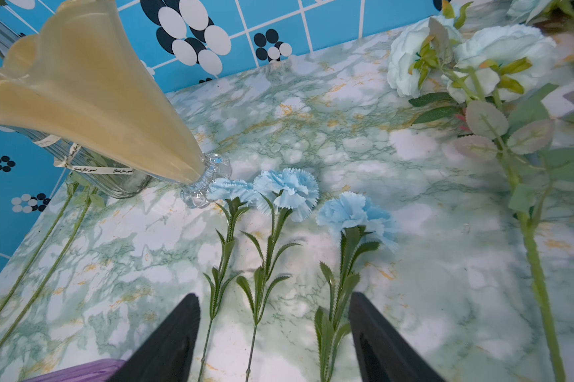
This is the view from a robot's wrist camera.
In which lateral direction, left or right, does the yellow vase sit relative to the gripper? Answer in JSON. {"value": "left"}
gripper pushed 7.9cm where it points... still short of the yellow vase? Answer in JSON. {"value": true}
